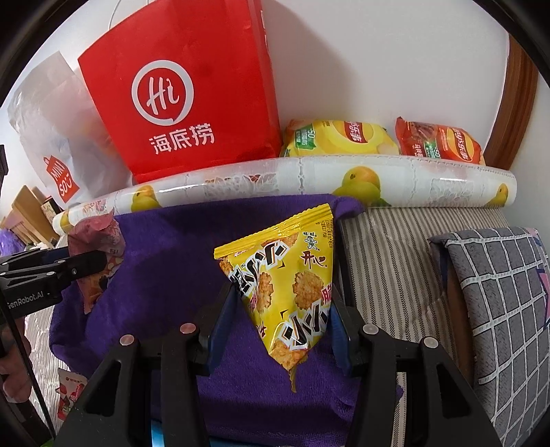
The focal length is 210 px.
Can you tell how far the point at 392,197 is from the camera? (in millimeters) Roughly is fine. Leave out the unit.
Answer: 200
Depth of the point at 166,146 from the viewer? (in millimeters) Roughly is fine. Leave out the unit.
Answer: 224
Kindly provide the distance between the point at 205,172 and the point at 145,311. (in millimeters) Roughly is fine. Leave out the unit.
Answer: 158
